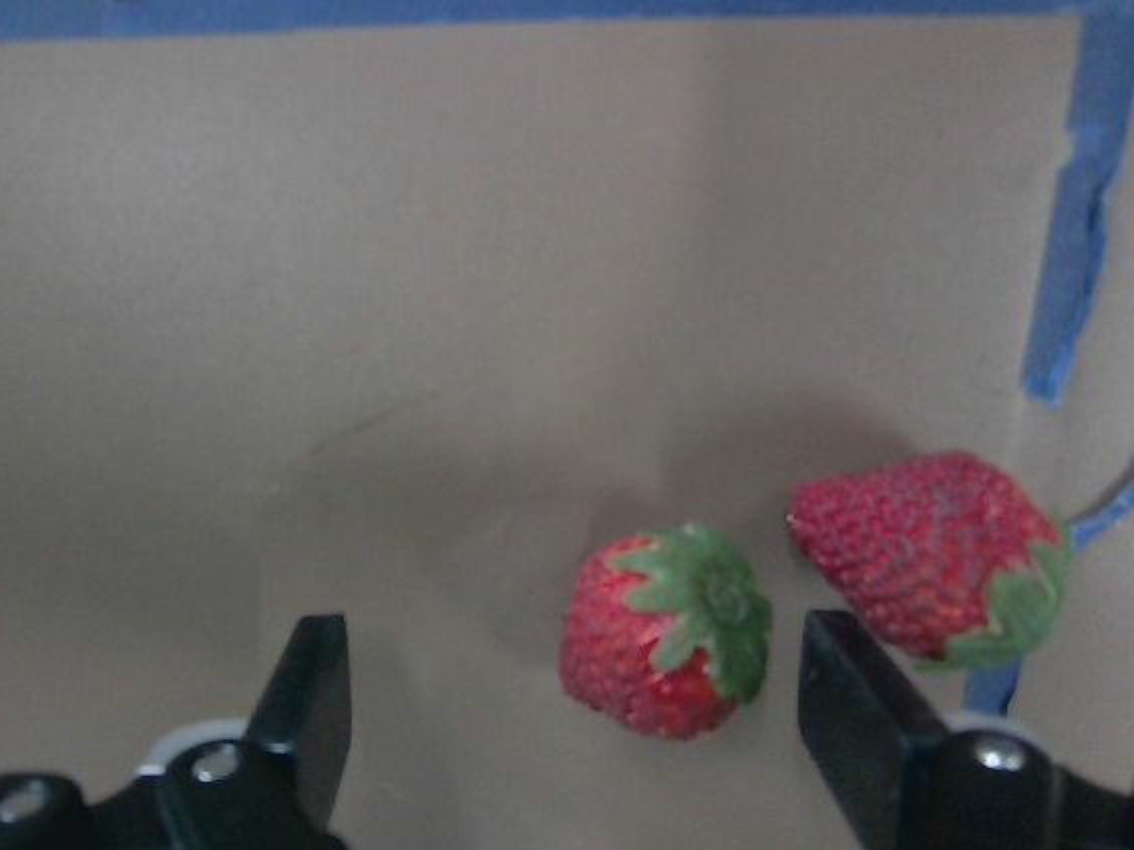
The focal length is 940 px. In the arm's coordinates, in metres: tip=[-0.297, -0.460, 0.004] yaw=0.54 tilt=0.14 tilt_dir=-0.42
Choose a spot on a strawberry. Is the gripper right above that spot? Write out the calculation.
Strawberry: at (666, 615)
Going straight down, the gripper lands at: (574, 659)
Gap right in the image ≈ 0.009 m
Gap up in the image ≈ 0.021 m
Image right, in the arm's axes = (cos(yaw), sin(yaw)) = (cos(0.54), sin(0.54)) = (0.858, 0.514)
Image up, in the arm's axes = (-sin(yaw), cos(yaw)) = (-0.514, 0.858)
Move = gap right × image right + gap up × image up = 0.009 × (0.858, 0.514) + 0.021 × (-0.514, 0.858) = (-0.003, 0.023) m
New position = tip + move = (-0.297, -0.460) + (-0.003, 0.023) = (-0.300, -0.437) m
Distance to move = √((-0.003)² + 0.023²) = 0.023 m
Lined up (within 0.02 m)? 0.023 ≥ 0.02, so no
